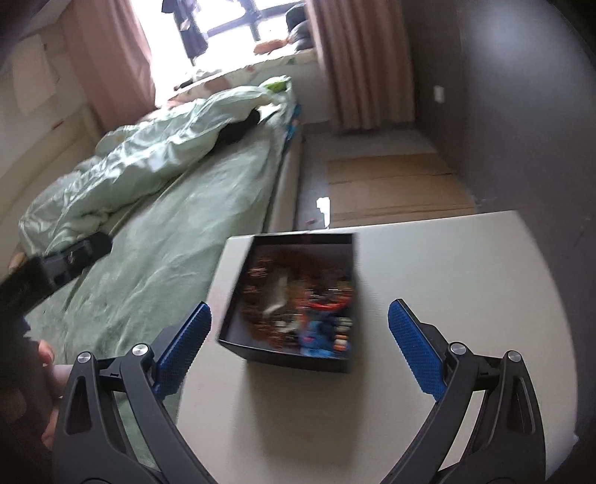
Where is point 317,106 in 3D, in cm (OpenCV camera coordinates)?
(13.7, -95.2, 144.4)

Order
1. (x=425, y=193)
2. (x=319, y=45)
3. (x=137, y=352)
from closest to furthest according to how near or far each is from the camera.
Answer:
(x=137, y=352) → (x=425, y=193) → (x=319, y=45)

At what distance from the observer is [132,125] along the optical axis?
138.8 cm

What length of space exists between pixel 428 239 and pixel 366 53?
139.2cm

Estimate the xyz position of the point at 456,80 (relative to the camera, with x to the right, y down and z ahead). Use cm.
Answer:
(72.4, -72.8, 66.8)

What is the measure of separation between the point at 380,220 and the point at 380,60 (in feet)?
3.551

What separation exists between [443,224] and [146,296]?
0.437 m

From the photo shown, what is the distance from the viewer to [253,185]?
1.618 feet

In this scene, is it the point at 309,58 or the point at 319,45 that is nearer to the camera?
the point at 319,45

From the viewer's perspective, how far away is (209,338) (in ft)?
0.745

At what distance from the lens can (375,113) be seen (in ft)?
4.327

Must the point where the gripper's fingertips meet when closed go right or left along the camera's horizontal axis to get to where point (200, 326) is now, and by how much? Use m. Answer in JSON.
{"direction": "left", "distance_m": 0.047}

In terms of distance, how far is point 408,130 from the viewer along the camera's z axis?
1.391 metres

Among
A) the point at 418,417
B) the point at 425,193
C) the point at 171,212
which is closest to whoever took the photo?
the point at 418,417

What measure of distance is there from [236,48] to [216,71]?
1.987ft

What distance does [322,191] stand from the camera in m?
1.115

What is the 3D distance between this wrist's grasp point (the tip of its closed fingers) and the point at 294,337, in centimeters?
7.2

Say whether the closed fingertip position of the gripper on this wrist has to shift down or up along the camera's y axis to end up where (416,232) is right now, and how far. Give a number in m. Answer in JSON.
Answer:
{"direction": "up", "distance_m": 0.045}

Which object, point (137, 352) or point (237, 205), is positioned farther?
point (237, 205)

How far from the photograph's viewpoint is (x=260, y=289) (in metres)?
0.208

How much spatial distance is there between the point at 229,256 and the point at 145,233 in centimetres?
25.7

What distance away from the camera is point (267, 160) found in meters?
0.615

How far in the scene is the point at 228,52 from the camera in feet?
5.726

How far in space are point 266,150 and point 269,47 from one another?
178.7 centimetres

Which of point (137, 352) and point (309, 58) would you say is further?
point (309, 58)

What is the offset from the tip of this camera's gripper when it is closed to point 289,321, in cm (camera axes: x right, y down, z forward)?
(-0.9, 3.5, 6.3)

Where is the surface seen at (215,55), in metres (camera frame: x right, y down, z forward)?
(-0.905, -2.002, 1.777)
